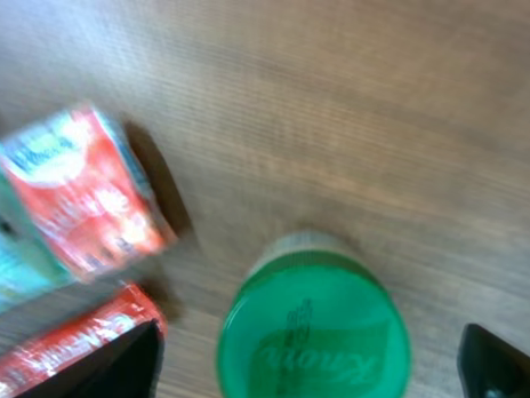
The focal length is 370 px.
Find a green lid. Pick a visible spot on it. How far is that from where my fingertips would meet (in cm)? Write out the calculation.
Where the fingertips would meet: pixel (309, 341), depth ≈ 9.5 cm
Green lid: pixel (315, 350), depth ≈ 11.7 cm
Forward = object depth − fingertip depth = 11.7 − 9.5 = 2.2 cm
Right of the fingertips ≈ 0.2 cm
Down from the fingertips ≈ 1.1 cm
Straight-line distance = √(forward² + right² + down²) = √(2.2² + 0.2² + 1.1²) = 2.5 cm
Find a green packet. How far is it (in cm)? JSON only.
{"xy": [6, 269], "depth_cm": 17.3}
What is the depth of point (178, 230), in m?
0.203
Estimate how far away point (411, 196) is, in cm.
20.4
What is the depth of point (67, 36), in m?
0.195
